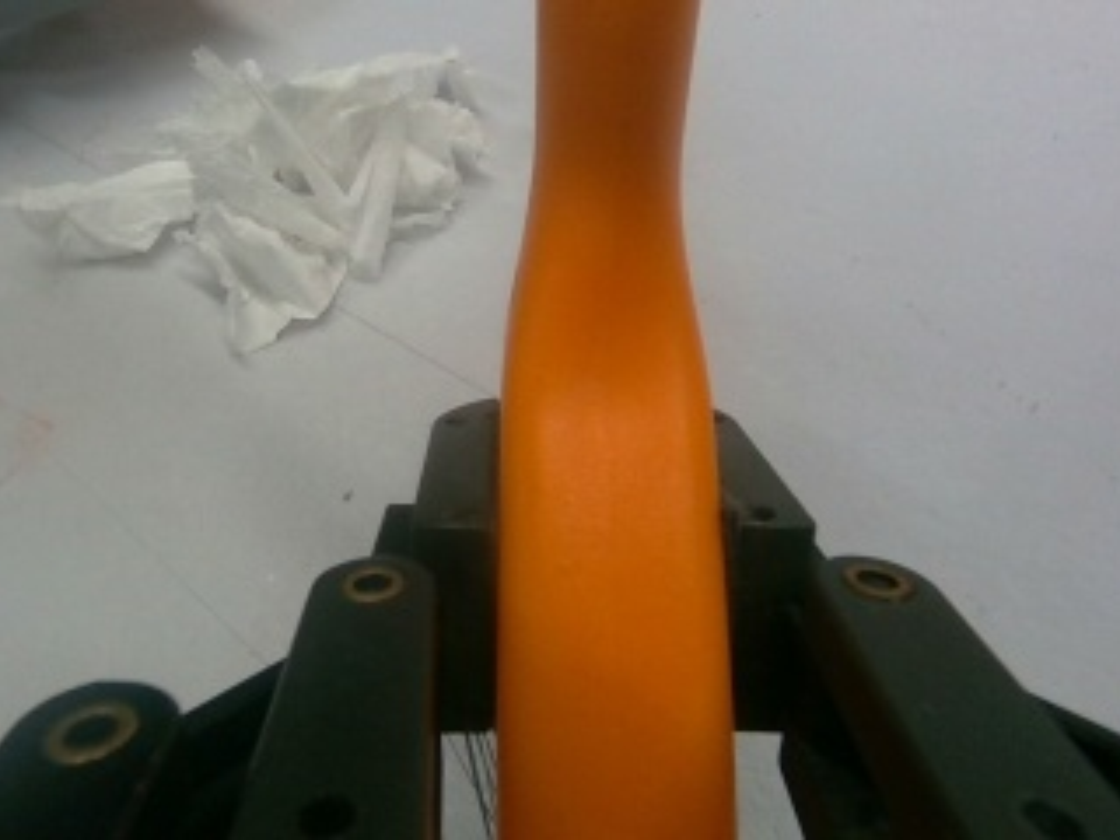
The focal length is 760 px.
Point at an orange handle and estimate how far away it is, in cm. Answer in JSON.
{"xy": [617, 691], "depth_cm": 6.9}
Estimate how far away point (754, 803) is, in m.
0.152
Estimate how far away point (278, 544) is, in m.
0.203
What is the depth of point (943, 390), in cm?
19.4
